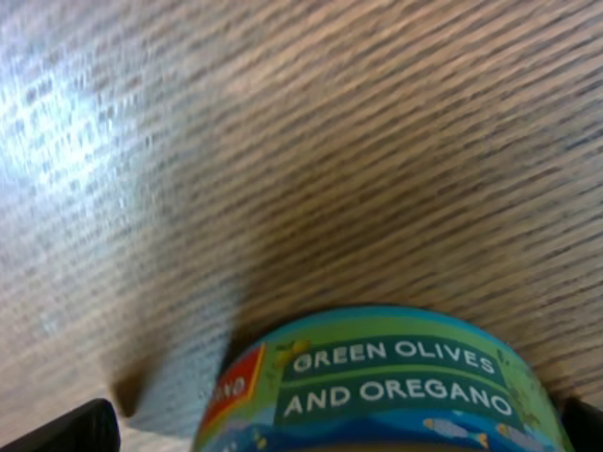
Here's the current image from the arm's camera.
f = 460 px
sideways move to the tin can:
Right: 0.6 centimetres
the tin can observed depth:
6.5 centimetres
